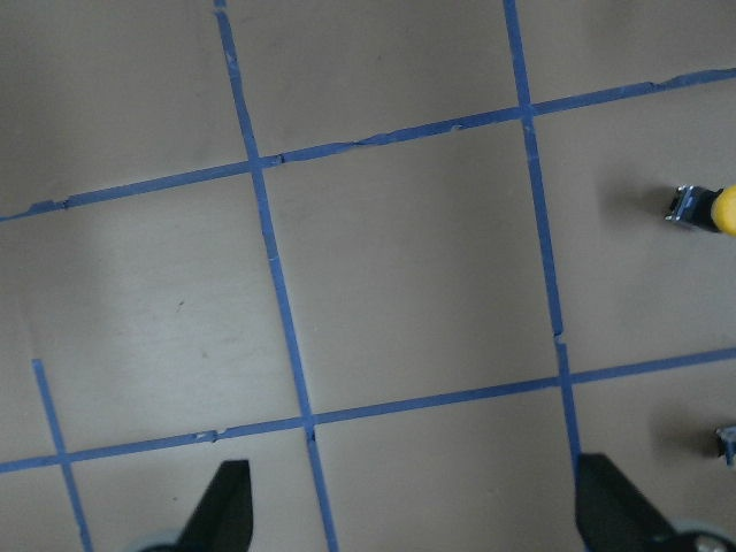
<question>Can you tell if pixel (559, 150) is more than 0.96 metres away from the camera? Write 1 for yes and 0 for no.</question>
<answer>0</answer>
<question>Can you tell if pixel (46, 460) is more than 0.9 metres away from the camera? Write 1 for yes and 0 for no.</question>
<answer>0</answer>
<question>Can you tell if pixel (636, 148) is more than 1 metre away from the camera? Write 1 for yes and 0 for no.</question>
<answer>0</answer>
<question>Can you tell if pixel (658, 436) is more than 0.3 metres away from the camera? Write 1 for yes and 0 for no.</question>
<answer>1</answer>
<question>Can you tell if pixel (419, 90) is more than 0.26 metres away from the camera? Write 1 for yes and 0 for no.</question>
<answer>1</answer>
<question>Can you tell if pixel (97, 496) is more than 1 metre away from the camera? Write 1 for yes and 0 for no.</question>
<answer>0</answer>
